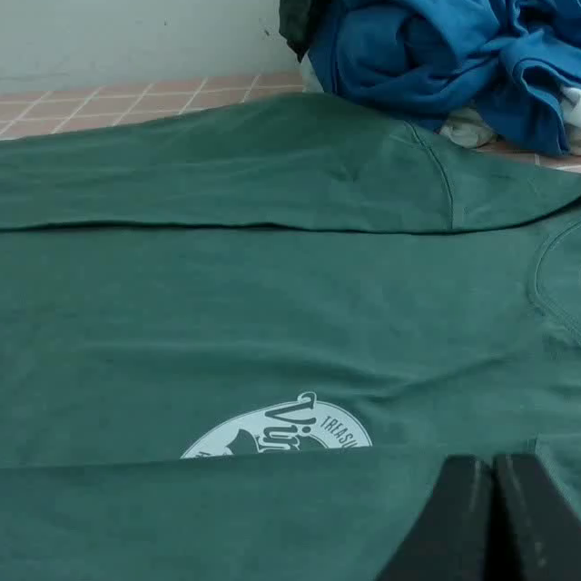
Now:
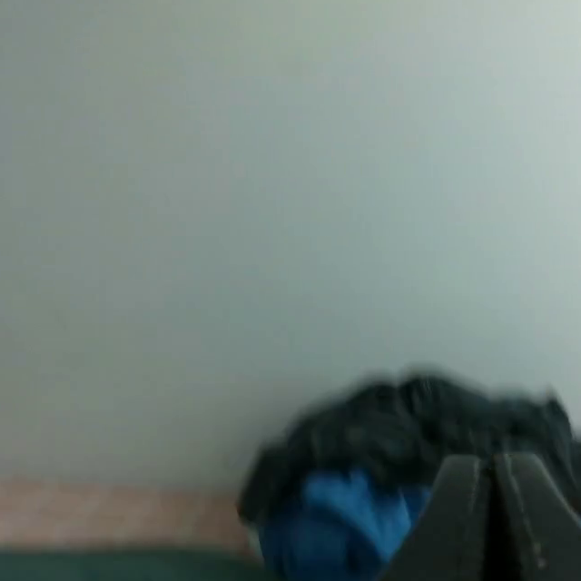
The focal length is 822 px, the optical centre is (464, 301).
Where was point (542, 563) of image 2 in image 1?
on the gripper
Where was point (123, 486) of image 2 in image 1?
[169, 78]
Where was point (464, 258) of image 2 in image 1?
out of view
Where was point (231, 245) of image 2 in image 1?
out of view
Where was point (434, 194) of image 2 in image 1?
out of view
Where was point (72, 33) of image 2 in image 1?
out of view
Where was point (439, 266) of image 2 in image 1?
out of view
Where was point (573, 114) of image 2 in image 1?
out of view
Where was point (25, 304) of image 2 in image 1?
out of view
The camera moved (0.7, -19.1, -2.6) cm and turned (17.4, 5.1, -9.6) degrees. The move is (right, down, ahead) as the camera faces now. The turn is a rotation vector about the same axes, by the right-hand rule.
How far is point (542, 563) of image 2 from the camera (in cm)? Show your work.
In image 1: it moves with the camera, so can't triangulate
Depth ≈ 8.5 cm
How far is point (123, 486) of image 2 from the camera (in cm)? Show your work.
In image 1: (169, 78)
Lens distortion: small
With the camera's turn undone = (169, 78) rotated by (-17.4, -5.1, 9.6) degrees = (119, 277)
Disparity in y = 277 − 486 = -209 px
Pixels from centre = 277 − 301 = -24 px
Depth = (focal length × move down − pixels from centre × move ahead) / disparity = (822 × (-19.1) − (-24) × (-2.6)) / (-209) = (-15700.2 − 62.4) / (-209) = -15762.6 / (-209) = 75.4 cm
